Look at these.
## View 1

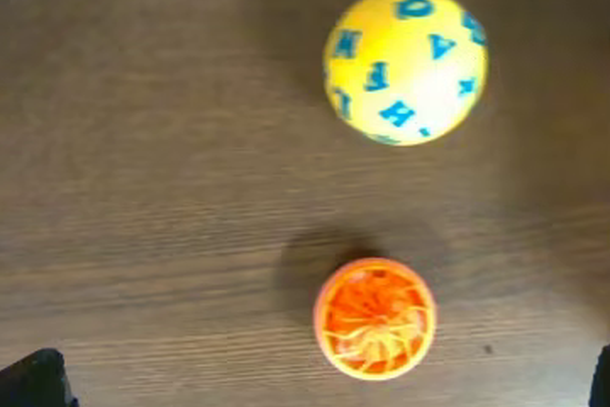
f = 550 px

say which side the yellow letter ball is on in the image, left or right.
right
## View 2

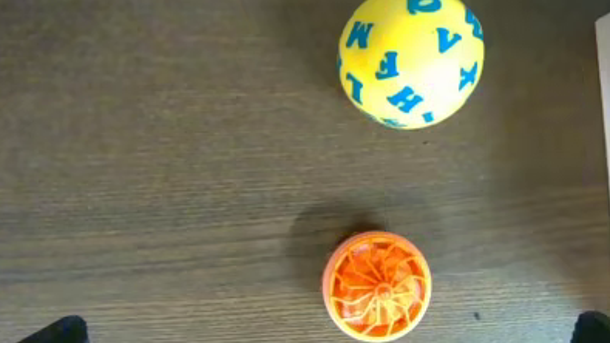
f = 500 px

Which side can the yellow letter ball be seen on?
right
